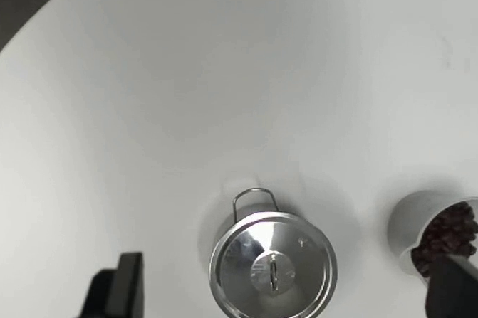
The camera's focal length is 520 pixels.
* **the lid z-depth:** 0.42 m
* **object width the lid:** 0.10 m
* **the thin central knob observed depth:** 0.42 m
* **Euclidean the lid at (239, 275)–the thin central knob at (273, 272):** 0.03 m
